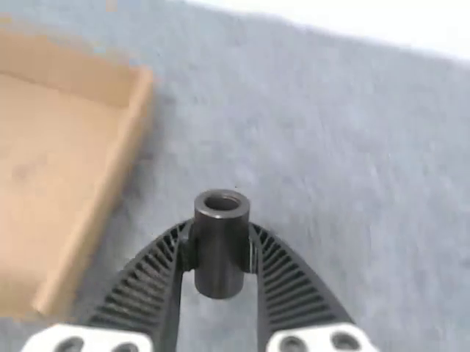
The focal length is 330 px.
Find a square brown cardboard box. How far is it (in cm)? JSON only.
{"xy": [74, 115], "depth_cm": 23.5}
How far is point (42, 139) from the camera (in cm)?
22.1
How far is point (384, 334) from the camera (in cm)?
20.9
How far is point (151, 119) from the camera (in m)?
0.253
